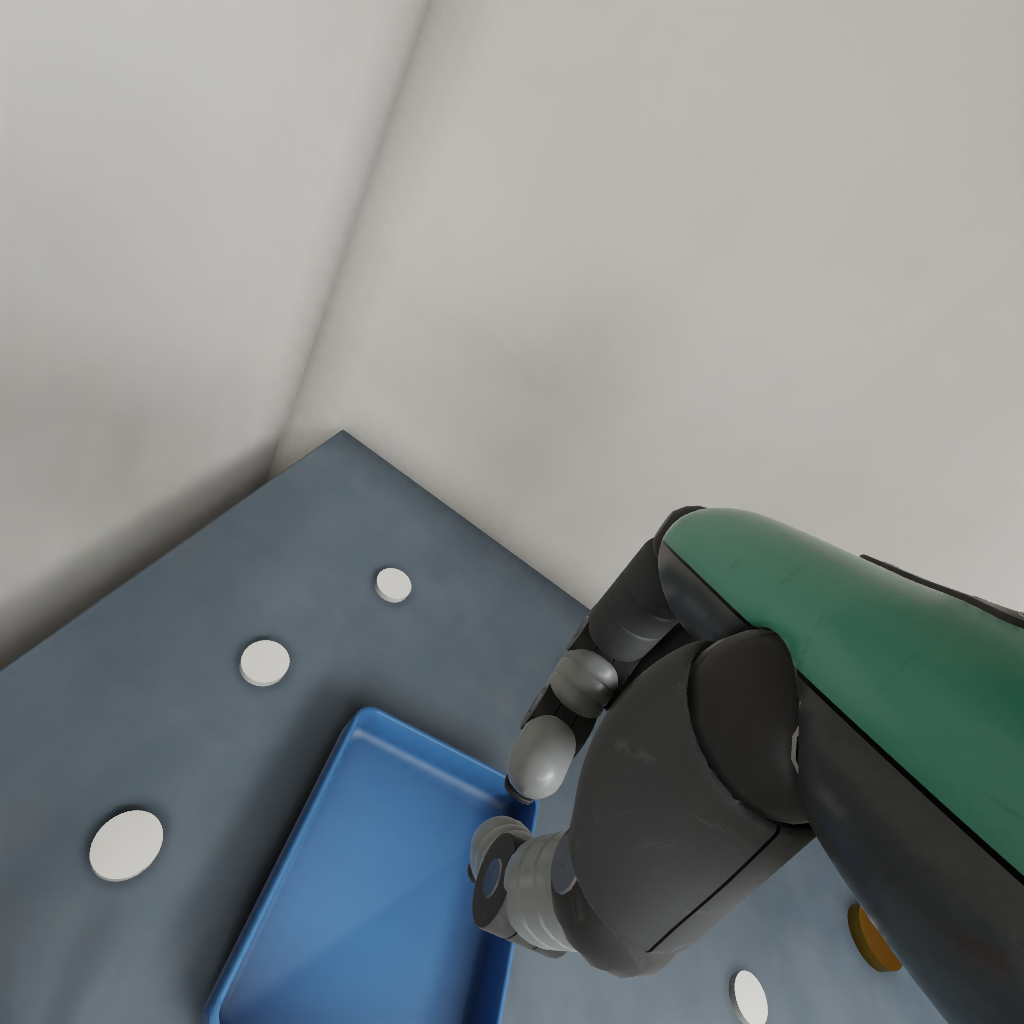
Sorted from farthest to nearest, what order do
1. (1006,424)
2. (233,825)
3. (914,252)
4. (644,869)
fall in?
1. (1006,424)
2. (914,252)
3. (233,825)
4. (644,869)

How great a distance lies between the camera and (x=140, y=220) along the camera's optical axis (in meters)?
0.23

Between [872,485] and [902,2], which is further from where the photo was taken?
[872,485]

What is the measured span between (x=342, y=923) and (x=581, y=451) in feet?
1.04

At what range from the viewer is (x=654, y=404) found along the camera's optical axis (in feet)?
1.23

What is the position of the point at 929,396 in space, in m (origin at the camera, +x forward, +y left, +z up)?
(0.319, -0.244, 0.068)

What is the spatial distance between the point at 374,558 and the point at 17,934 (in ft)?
0.82

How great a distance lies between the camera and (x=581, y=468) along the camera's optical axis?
1.381 feet

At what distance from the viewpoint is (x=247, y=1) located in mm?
209

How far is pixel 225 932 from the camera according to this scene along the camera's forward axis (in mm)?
239

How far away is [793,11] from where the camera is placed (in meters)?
0.26

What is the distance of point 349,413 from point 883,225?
0.39 meters

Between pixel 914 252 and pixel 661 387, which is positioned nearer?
pixel 914 252

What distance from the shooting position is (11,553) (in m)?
0.29

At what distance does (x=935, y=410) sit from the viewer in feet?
1.05

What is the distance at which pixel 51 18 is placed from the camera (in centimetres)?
16.0

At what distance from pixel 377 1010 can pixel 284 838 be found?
0.09m

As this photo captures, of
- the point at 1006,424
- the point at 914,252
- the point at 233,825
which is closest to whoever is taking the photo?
the point at 233,825

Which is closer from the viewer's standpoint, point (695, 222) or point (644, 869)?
point (644, 869)

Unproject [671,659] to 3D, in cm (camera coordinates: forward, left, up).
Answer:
(10.1, -2.9, -2.7)

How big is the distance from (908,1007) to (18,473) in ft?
2.17

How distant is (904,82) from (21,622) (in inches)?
22.25

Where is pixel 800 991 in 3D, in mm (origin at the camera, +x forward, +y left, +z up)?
(361, -191, -317)
